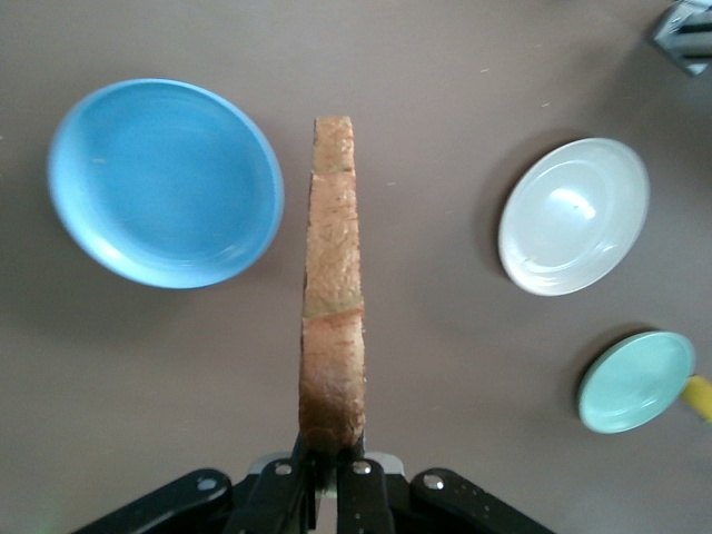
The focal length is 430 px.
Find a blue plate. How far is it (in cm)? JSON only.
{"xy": [167, 188], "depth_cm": 41.7}
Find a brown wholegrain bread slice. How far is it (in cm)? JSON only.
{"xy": [332, 381], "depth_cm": 12.1}
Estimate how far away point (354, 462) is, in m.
0.121
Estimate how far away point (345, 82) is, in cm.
42.0
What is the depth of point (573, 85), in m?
0.473
